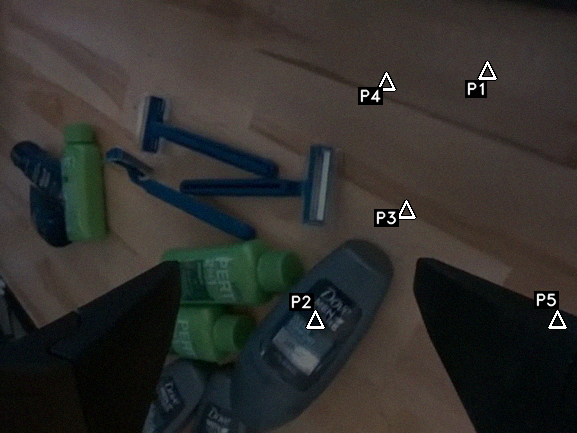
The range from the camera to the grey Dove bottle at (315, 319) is 18.5 cm.
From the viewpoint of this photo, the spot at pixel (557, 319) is 7.2 cm away.
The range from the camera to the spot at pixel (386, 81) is 18.6 cm.
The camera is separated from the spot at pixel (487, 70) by 16.2 cm.
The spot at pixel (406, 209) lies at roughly 18.6 cm from the camera.
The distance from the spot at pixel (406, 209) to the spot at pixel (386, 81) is 6.1 cm.
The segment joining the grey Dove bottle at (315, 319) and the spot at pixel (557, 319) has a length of 12.2 cm.
